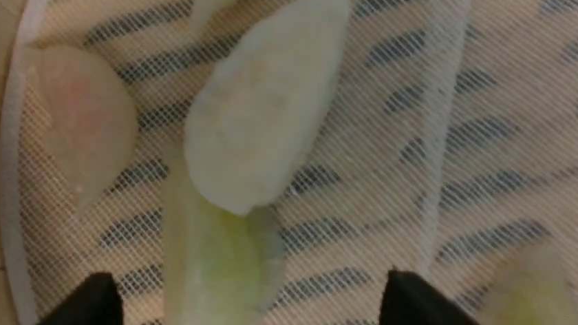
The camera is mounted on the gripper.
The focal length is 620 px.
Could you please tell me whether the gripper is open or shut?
The gripper is open.
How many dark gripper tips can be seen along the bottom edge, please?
There are two dark gripper tips.
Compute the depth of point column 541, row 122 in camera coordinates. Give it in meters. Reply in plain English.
From the viewpoint of this photo, point column 541, row 122 is 0.172 meters away.
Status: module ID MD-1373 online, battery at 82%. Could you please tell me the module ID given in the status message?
The module ID is MD-1373.
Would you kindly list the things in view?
White mesh, pale and green dumpling-like pieces, dark gripper tips
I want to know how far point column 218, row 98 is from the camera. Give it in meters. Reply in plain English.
In camera coordinates, point column 218, row 98 has a depth of 0.157 meters.
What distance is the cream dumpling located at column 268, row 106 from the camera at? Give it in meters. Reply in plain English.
Seen from the camera, the cream dumpling located at column 268, row 106 lies at a depth of 0.153 meters.
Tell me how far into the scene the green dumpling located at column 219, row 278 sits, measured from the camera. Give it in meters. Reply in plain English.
The green dumpling located at column 219, row 278 has a depth from the camera of 0.155 meters.
